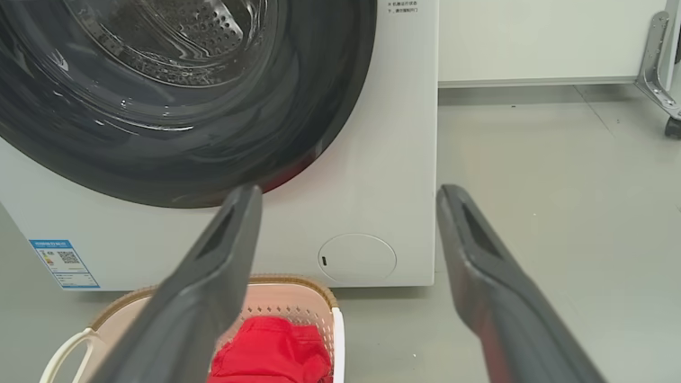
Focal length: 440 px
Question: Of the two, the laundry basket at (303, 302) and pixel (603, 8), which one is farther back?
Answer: pixel (603, 8)

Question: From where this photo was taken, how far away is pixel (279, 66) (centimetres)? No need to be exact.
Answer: 47 cm

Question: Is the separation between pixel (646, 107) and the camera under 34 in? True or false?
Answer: false

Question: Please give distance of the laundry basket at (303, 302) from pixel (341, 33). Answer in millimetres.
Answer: 307 mm

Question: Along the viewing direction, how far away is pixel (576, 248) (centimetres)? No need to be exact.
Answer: 73 cm

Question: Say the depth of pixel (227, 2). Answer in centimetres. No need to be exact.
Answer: 48 cm

